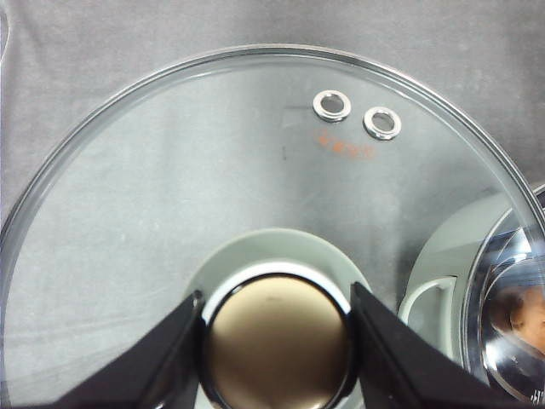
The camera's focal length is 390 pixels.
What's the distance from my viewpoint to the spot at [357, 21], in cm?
approx. 45.3 cm

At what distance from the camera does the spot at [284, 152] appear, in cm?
approx. 41.8 cm

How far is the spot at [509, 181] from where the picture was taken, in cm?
approx. 17.0 cm

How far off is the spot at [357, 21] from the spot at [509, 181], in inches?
approx. 13.7 in

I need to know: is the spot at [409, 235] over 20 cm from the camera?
yes

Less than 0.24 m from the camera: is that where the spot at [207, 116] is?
no

